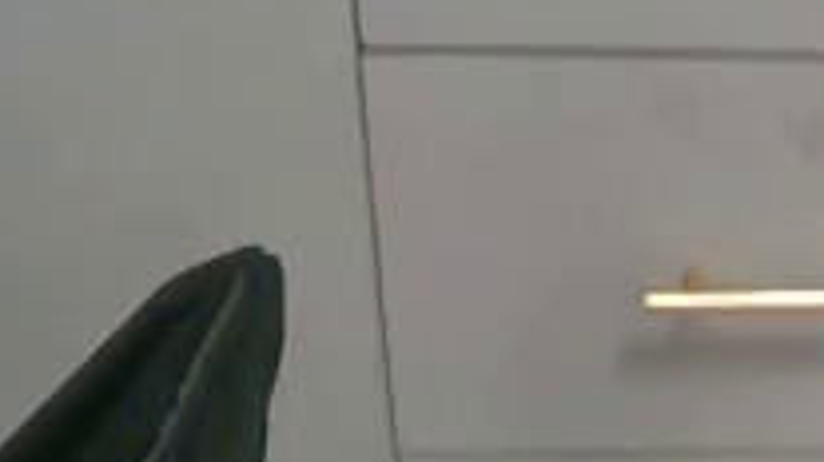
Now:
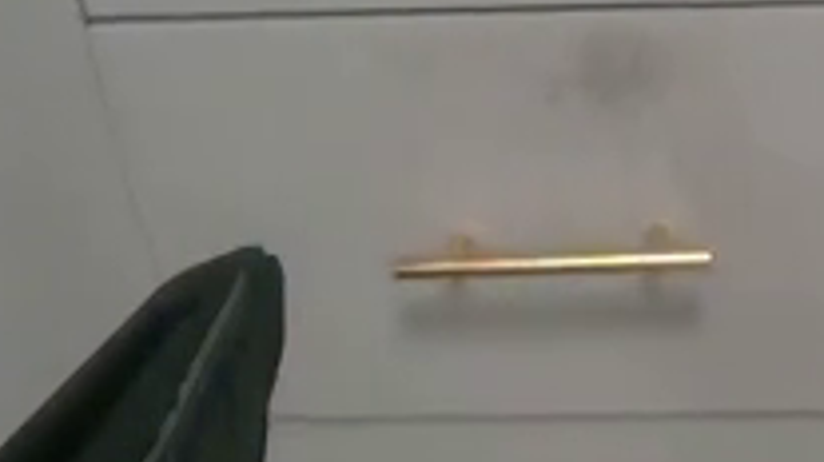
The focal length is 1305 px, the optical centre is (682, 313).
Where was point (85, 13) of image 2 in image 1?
[361, 42]
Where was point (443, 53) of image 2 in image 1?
[713, 97]
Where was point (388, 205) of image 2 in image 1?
[630, 241]
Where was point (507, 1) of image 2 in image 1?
[782, 50]
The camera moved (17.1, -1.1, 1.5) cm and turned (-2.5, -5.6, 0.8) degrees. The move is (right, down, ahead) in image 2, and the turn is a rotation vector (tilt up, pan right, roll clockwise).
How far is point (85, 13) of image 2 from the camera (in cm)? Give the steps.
Same point in image 1: (361, 42)
Lens distortion: small
Without the rotation = (361, 42) rotated by (2.5, 5.6, -0.8) degrees = (487, -9)
Parallax in x = 487 - 85 = 402 px
Pixels from centre = 487 - 682 = -195 px
Depth = (focal length * move right - pixels from centre * move ahead) / parallax = (1305 * 17.1 - (-195) * 1.5) / 402 = (22315.5 - (-292.5)) / 402 = 22608 / 402 = 56.2 cm
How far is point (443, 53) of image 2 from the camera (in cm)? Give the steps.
Same point in image 1: (713, 97)
Lens distortion: small
Without the rotation = (713, 97) rotated by (2.5, 5.6, -0.8) degrees = (839, 35)
Parallax in x = 839 - 443 = 396 px
Pixels from centre = 839 - 682 = 157 px
Depth = (focal length * move right - pixels from centre * move ahead) / parallax = (1305 * 17.1 - 157 * 1.5) / 396 = (22315.5 - 235.5) / 396 = 22080 / 396 = 55.8 cm
